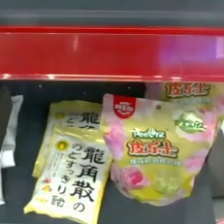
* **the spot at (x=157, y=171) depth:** 52.3 centimetres.
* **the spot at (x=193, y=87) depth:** 57.6 centimetres.
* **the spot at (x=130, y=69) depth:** 23.6 centimetres.
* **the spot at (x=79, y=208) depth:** 55.7 centimetres.
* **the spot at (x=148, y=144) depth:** 49.7 centimetres.
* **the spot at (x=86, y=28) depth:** 22.6 centimetres.
